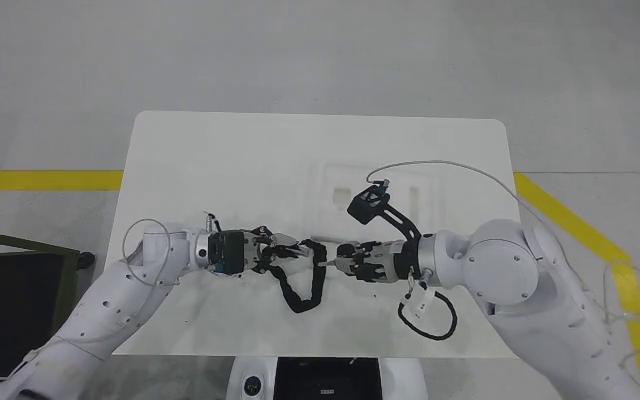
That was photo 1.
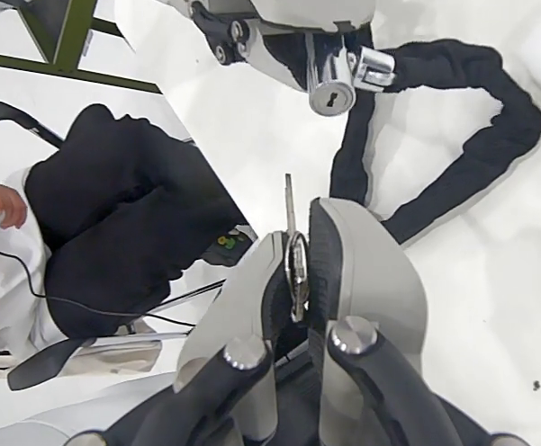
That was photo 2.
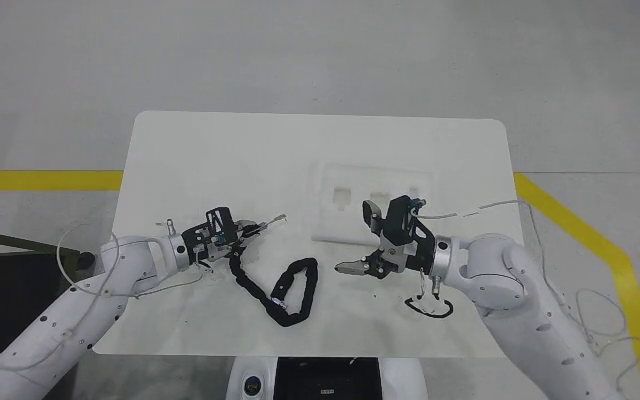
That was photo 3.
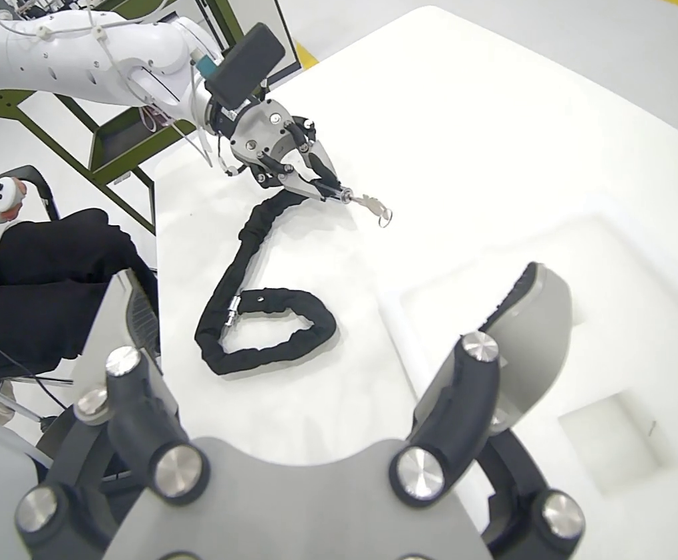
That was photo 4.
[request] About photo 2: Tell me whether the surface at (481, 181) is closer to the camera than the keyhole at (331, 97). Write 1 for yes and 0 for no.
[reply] 0
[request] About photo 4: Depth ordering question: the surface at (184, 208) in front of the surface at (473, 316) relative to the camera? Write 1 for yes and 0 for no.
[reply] 0
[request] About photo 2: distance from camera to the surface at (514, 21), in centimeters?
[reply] About 24.4 cm.
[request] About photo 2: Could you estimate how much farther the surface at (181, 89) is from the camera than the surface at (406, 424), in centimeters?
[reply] Looks like 42.9 cm.
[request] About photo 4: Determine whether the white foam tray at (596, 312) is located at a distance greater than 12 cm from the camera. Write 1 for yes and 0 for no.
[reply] 1
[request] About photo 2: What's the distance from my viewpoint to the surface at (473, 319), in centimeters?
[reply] Roughly 28.2 cm.
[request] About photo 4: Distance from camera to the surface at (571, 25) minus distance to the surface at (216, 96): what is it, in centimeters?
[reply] It's 102.9 cm deeper.
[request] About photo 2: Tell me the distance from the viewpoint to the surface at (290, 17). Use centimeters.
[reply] That's 16.5 cm.
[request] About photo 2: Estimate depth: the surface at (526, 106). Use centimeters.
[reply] Approximately 22.8 cm.
